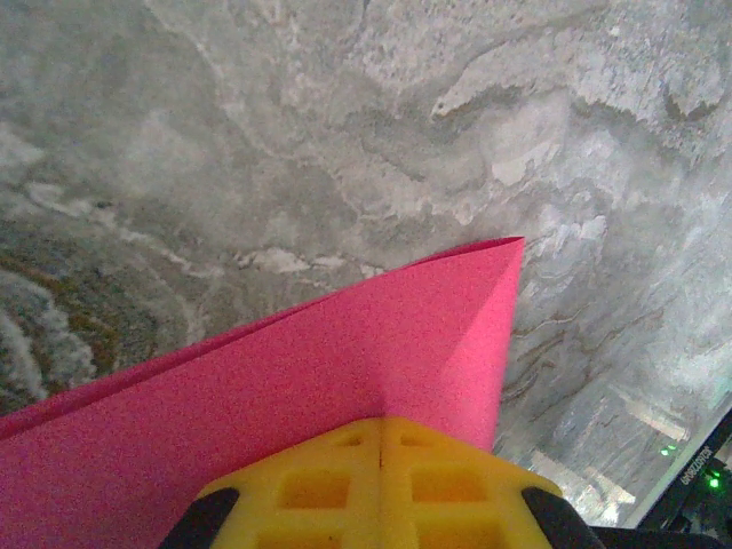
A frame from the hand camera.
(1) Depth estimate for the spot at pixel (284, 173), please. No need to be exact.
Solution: 0.06 m
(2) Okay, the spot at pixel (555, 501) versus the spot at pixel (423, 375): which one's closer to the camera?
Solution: the spot at pixel (555, 501)
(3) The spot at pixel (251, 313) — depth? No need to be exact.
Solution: 0.07 m
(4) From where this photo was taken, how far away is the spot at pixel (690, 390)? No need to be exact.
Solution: 0.26 m
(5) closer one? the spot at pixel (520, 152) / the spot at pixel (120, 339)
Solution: the spot at pixel (120, 339)
